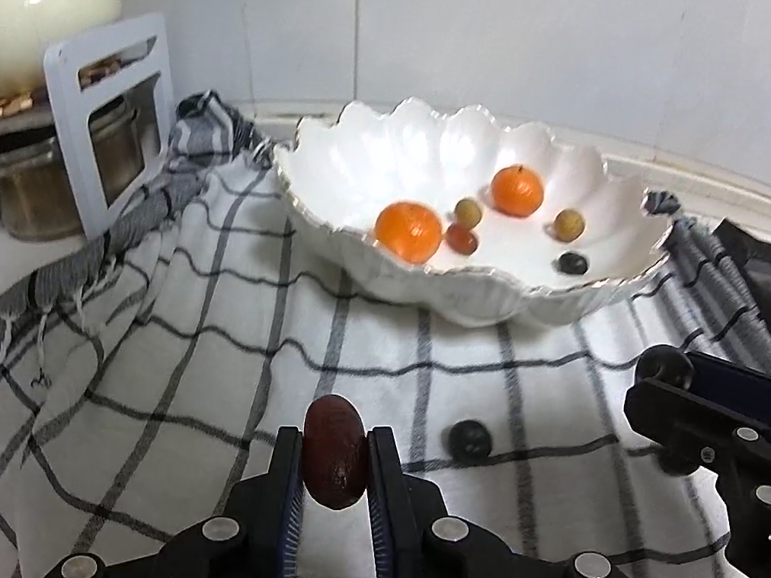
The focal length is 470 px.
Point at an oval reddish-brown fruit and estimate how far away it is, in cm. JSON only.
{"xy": [334, 463], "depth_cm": 11.1}
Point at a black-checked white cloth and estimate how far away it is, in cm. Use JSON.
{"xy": [157, 383], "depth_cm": 24.3}
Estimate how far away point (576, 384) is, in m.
0.240
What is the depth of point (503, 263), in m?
0.319
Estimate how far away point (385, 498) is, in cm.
9.0
